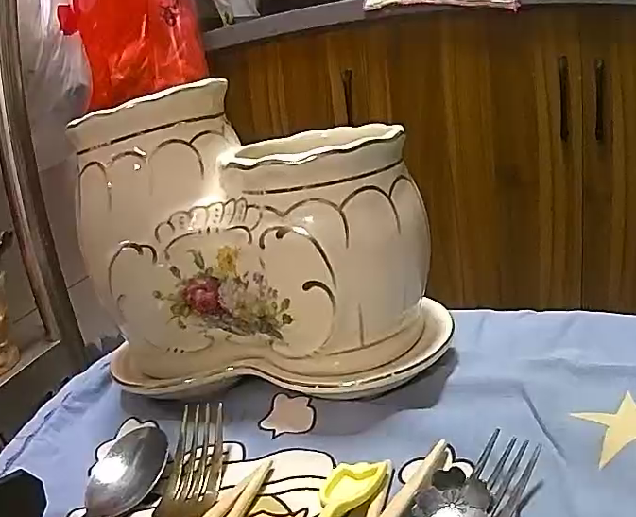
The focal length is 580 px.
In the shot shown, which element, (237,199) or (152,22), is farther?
(152,22)

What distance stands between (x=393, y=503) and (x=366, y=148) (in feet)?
0.441

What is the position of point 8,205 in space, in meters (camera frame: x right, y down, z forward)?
(-0.316, -0.067, 0.530)

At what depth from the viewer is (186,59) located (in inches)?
40.18

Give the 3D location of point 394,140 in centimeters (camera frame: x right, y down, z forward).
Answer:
(3.0, -5.0, 24.0)

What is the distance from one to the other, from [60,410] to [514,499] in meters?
0.254

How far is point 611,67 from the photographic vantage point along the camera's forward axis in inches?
34.21

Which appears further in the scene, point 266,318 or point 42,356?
point 42,356

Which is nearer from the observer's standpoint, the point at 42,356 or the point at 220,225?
the point at 220,225

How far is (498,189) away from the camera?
40.97 inches

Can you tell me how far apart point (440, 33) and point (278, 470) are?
936 millimetres

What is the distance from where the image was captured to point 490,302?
1.127 meters

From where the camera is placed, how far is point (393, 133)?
24.2cm

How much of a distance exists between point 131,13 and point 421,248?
880 millimetres

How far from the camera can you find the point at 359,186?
9.10 inches

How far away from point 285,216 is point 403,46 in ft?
2.958

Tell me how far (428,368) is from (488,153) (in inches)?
32.73

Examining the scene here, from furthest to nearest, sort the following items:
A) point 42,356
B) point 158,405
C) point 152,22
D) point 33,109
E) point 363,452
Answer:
point 152,22
point 33,109
point 42,356
point 158,405
point 363,452

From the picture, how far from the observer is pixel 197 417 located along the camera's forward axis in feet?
0.900

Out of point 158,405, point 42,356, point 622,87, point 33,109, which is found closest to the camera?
point 158,405

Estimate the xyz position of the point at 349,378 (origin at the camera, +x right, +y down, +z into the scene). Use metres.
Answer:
(0.013, 0.052, 0.250)

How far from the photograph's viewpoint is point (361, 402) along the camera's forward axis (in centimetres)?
26.1

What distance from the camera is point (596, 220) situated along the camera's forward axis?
96.8 cm
